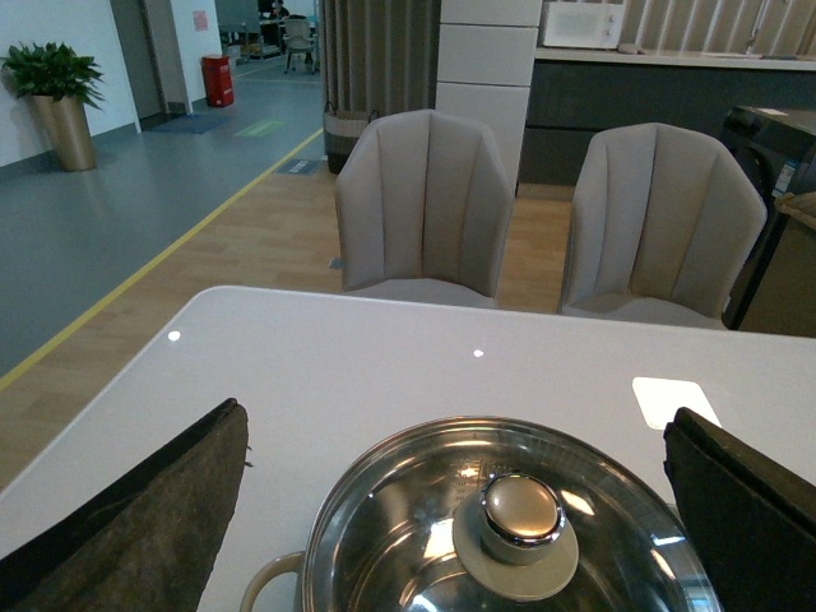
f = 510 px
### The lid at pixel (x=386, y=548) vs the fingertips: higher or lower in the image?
In the image, the lid at pixel (x=386, y=548) appears lower than the fingertips.

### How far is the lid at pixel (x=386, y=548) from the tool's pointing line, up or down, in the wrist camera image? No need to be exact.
In gripper coordinates, the vertical delta from the gripper's pointing axis to the lid at pixel (x=386, y=548) is 26cm down.

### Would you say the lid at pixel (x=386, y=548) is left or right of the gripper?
For alignment with the lid at pixel (x=386, y=548), the direction of travel is left.

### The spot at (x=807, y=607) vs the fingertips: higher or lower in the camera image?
The spot at (x=807, y=607) is lower in the camera image.

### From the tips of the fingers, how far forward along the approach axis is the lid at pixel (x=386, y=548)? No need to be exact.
In the gripper's forward direction, the gap from the tips to the lid at pixel (x=386, y=548) measures 15cm.

